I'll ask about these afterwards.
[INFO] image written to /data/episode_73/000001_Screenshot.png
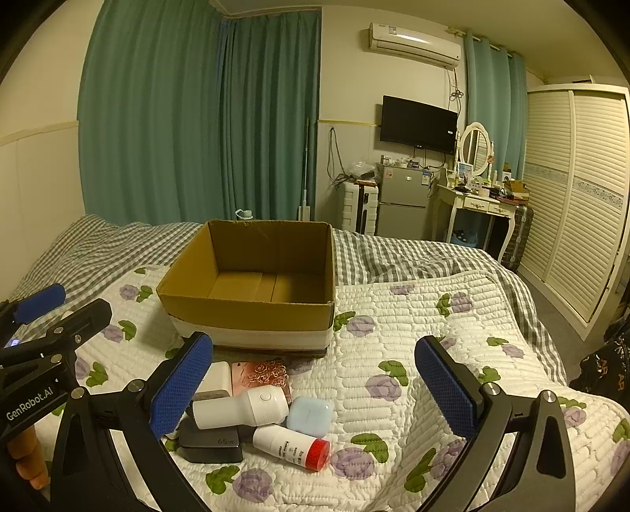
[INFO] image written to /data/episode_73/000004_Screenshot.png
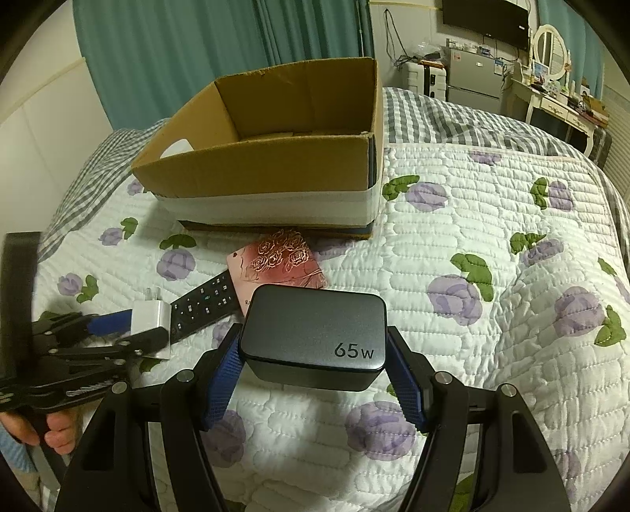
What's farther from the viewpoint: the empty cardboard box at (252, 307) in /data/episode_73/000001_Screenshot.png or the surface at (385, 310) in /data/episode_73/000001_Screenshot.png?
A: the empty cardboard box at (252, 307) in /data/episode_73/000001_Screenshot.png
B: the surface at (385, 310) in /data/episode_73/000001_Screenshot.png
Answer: B
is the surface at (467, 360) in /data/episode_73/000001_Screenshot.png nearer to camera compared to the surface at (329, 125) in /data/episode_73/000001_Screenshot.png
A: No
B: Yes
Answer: B
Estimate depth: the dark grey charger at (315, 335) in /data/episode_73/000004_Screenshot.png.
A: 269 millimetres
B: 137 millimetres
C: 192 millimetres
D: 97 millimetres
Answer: D
